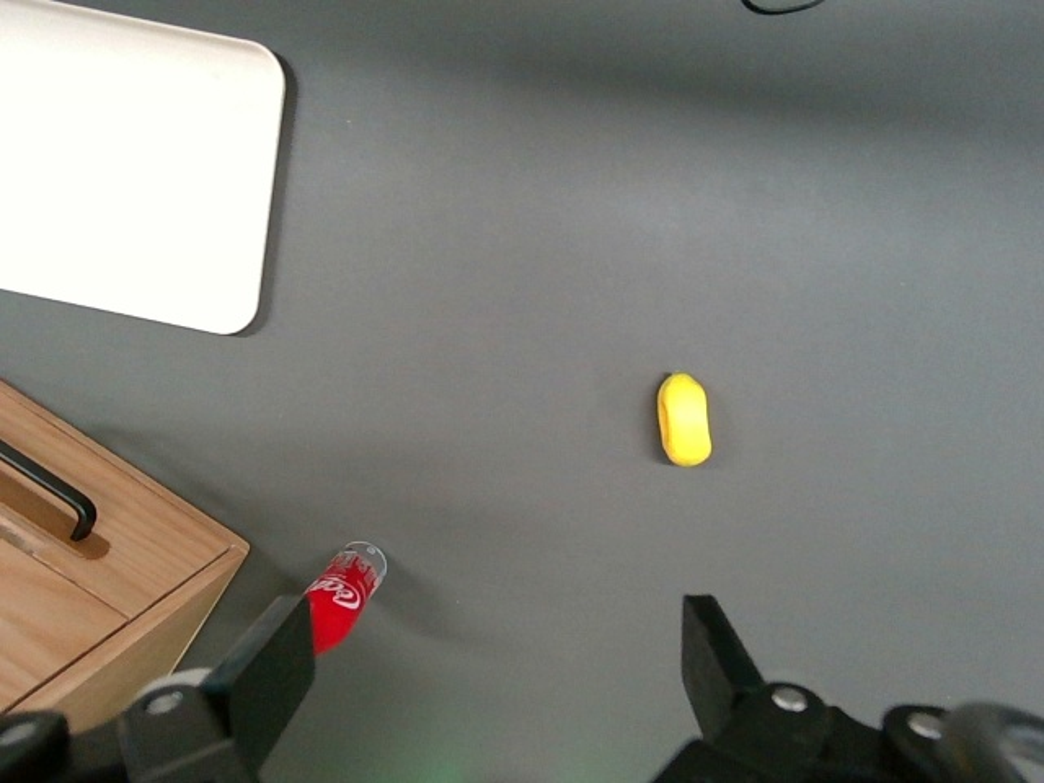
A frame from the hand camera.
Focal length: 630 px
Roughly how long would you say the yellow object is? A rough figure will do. approx. 83 millimeters
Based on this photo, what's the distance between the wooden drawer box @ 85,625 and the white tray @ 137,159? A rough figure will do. approx. 410 millimeters
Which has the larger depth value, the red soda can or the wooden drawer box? the red soda can
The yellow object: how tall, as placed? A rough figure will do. approx. 55 millimeters
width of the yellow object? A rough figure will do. approx. 39 millimeters
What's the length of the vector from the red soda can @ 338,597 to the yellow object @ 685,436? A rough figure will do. approx. 333 millimeters
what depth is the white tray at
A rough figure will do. approx. 579 millimeters
